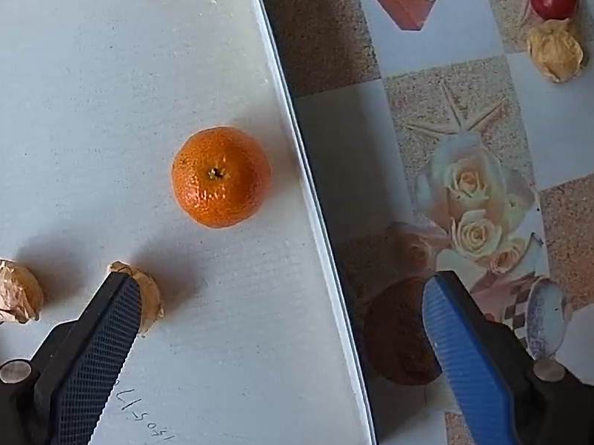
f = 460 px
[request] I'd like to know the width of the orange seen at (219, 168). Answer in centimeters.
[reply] 3.6cm
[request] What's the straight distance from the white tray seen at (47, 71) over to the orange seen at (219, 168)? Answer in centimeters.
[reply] 10.4cm
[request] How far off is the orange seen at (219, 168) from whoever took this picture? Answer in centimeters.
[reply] 15.6cm
